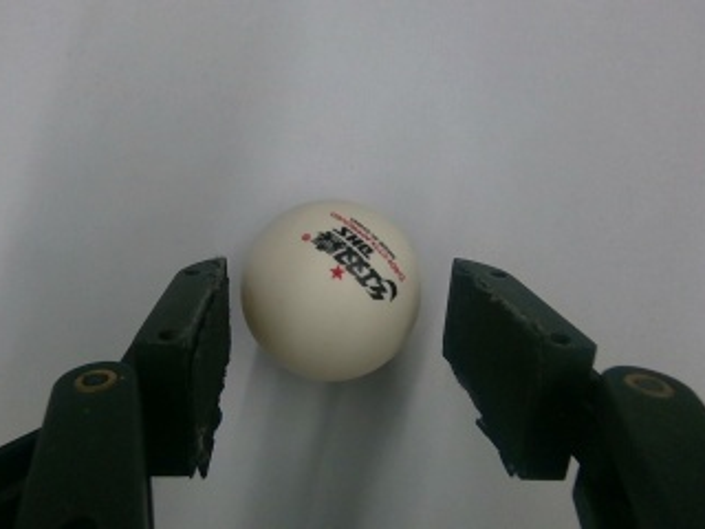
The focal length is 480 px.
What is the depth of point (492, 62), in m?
0.144
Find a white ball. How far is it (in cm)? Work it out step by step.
Position in the image: (331, 278)
Edges: (331, 201), (331, 380)
Size in the image = 380 - 201 = 179 px
Physical size ≈ 3.4 cm
Distance from the camera = focal length × physical size / size in the image = 480 × 3.4 / 179 = 9.1 cm
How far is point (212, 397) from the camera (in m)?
0.082
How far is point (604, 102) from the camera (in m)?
0.140
